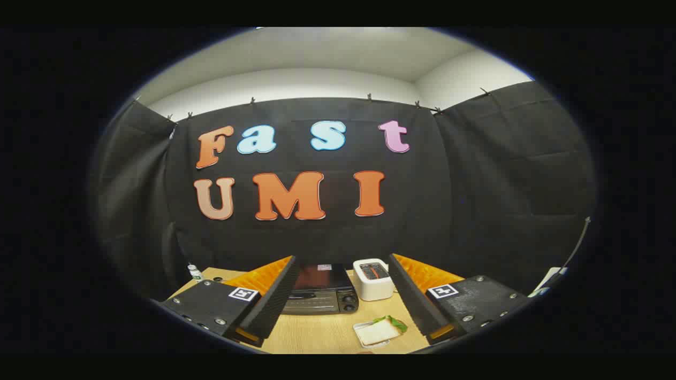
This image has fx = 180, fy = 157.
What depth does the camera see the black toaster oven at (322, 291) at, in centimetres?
43.8 centimetres

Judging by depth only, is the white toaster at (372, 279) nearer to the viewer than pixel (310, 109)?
yes

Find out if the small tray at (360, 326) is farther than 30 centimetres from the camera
yes

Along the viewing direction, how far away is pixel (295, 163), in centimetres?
90.8 centimetres

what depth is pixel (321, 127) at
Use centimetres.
94.2 centimetres

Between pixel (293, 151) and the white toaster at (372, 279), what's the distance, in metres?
0.801 metres

